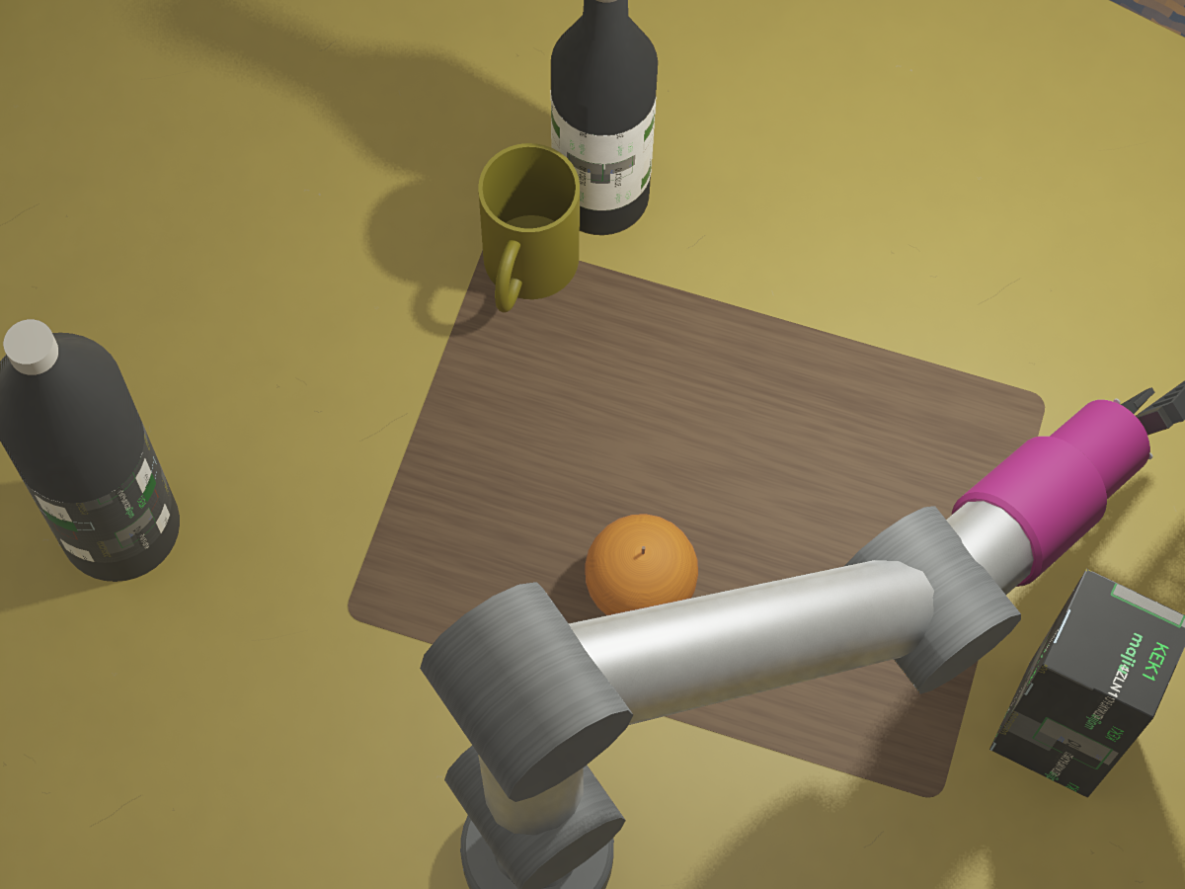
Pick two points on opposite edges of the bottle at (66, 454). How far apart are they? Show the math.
Actual span ~ 8.5 cm
Endpoints: (20, 474), (141, 422)
Apparent span = sqrt((141 - 20)**2 + (474 - 422)**2) = 132 px
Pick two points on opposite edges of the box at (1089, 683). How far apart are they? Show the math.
Actual span ~ 8.8 cm
Endpoints: (1034, 656), (1153, 715)
Apparent span = sqrt((1153 - 1034)**2 + (715 - 656)**2) = 133 px
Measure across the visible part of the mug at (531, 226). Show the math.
Actual span ~ 7.2 cm
Endpoints: (481, 230), (578, 223)
Apparent span = sqrt((578 - 481)**2 + (230 - 223)**2) = 97 px
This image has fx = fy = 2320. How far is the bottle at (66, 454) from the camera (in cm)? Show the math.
Distance from the camera = focal length * actual span / apparent span = 2320 * 8.5 / 132 = 149.4 cm
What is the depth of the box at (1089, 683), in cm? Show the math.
Distance from the camera = focal length * actual span / apparent span = 2320 * 8.8 / 133 = 153.5 cm
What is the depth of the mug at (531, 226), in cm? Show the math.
Distance from the camera = focal length * actual span / apparent span = 2320 * 7.2 / 97 = 172.2 cm
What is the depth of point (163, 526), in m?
1.650
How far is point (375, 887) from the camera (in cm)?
159.4
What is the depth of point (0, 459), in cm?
171.5
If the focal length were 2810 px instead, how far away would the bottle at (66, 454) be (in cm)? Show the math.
Distance from the camera = focal length * actual span / apparent span = 2810 * 8.5 / 132 = 180.9 cm
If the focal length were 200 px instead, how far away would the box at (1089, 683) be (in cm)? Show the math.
Distance from the camera = focal length * actual span / apparent span = 200 * 8.8 / 133 = 13.2 cm
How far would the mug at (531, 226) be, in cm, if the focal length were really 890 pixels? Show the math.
Distance from the camera = focal length * actual span / apparent span = 890 * 7.2 / 97 = 66.1 cm
